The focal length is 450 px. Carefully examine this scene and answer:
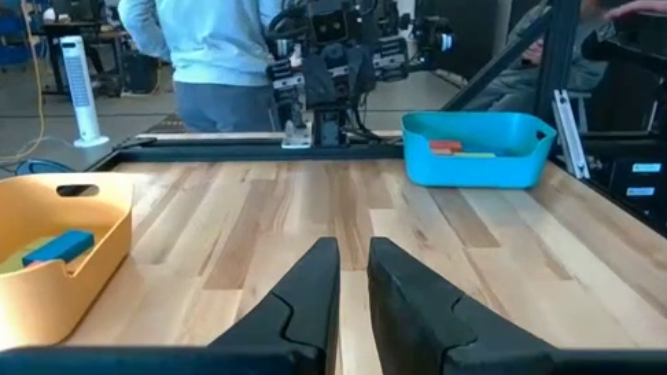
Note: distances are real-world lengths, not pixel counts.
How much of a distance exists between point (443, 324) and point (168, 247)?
1.535 ft

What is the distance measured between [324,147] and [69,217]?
41.2 centimetres

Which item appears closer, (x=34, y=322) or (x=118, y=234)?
(x=34, y=322)

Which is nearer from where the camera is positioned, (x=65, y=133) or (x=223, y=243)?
(x=223, y=243)

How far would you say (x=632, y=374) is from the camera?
0.037m

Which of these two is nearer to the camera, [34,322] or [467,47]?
[34,322]

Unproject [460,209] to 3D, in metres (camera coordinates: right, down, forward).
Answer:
(0.160, 0.028, 0.570)

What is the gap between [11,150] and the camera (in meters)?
3.379

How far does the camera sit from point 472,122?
719 mm

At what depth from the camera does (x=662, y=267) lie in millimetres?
440

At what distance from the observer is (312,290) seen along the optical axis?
0.076 metres

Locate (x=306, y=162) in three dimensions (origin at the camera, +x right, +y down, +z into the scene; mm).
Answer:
(-45, -41, 744)

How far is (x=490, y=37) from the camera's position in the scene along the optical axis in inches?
152.02

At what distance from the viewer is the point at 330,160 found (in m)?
0.759

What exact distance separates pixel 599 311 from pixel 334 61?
15.30 inches

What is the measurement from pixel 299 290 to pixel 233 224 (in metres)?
0.475

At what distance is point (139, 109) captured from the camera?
4.531m

